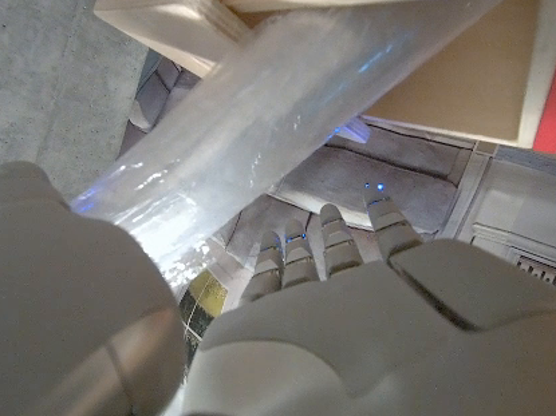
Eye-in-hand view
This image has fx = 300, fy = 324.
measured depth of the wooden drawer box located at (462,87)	164 millimetres
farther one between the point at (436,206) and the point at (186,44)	the point at (436,206)
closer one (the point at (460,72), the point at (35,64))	the point at (460,72)
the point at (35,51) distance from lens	657 millimetres
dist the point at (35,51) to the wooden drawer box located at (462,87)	884 millimetres
